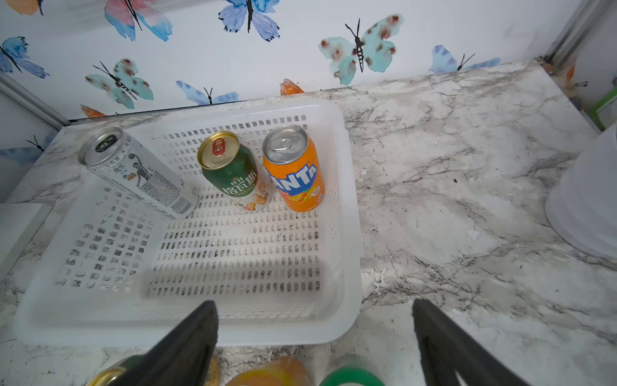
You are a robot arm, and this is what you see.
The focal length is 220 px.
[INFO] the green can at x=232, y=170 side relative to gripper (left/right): left
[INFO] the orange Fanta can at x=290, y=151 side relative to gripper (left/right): left
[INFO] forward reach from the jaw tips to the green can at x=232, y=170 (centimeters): 17.1
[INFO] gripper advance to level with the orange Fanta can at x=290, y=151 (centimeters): 16.7
